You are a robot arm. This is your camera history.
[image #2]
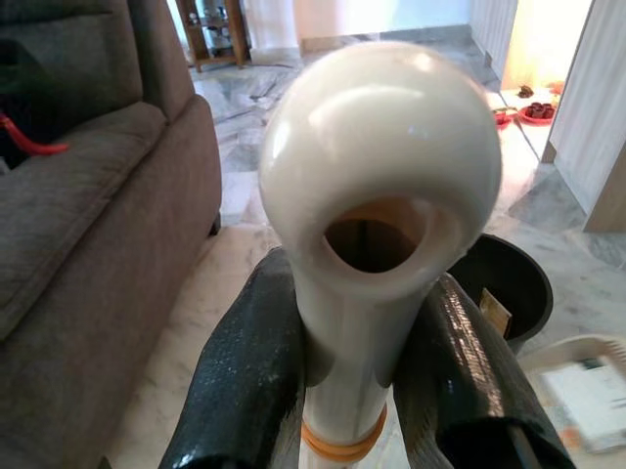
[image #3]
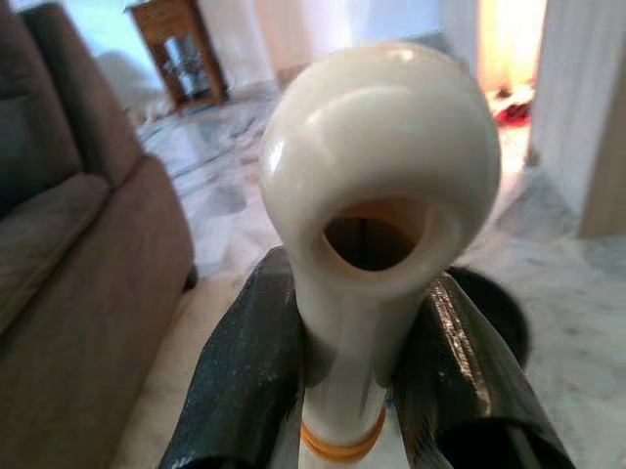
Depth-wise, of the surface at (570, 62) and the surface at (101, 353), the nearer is the surface at (101, 353).
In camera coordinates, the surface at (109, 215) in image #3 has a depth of 87 centimeters.
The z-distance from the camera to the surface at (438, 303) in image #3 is 7 centimeters.
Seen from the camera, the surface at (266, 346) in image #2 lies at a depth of 6 centimeters.
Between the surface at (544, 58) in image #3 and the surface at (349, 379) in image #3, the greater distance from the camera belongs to the surface at (544, 58) in image #3.
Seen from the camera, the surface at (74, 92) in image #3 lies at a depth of 86 centimeters.
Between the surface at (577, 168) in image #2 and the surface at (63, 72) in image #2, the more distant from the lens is the surface at (577, 168) in image #2.
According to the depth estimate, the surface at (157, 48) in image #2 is 90 centimeters from the camera.
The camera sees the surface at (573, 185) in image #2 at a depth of 128 centimeters.
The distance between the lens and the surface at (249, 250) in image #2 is 129 centimeters.
